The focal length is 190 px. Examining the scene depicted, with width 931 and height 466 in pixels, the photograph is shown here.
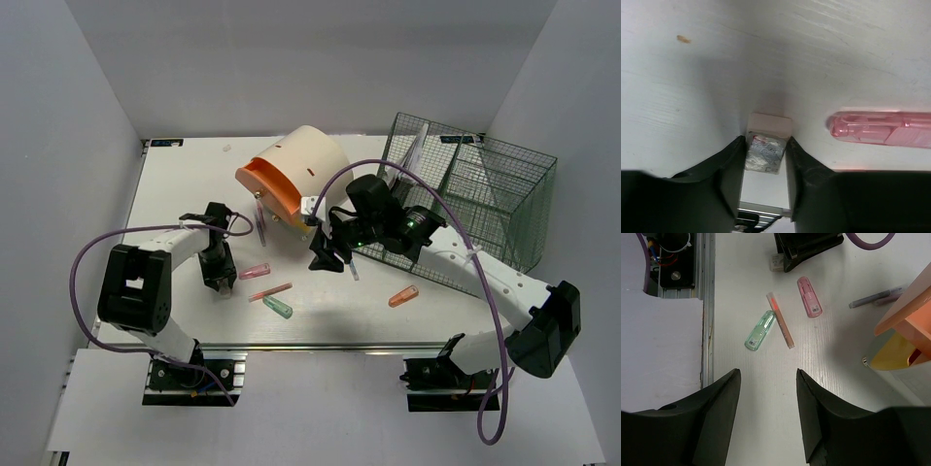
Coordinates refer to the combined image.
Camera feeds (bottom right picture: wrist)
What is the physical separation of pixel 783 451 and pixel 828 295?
1.028 ft

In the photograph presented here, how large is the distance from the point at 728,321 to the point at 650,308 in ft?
0.55

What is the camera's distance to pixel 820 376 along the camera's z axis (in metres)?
0.36

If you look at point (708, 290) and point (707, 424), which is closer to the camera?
point (707, 424)

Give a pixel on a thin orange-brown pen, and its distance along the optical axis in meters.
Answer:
(781, 320), 0.371 meters

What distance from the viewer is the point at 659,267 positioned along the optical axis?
388mm

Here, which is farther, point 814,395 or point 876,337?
point 876,337

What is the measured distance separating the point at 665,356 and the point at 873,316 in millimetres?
420

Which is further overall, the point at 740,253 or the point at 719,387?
the point at 740,253

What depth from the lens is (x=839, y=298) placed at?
0.38 m

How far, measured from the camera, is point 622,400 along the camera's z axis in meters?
0.36

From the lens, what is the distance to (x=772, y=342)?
0.37 metres

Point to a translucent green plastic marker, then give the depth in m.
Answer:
[759,330], 0.369 m

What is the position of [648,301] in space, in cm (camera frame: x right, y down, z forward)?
(-26.4, -10.5, 38.9)

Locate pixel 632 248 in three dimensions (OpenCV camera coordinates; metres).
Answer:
(-0.308, -0.222, 0.404)

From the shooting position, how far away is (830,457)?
0.07 metres

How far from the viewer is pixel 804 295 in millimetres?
374

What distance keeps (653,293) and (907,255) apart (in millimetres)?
536

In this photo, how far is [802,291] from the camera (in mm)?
378
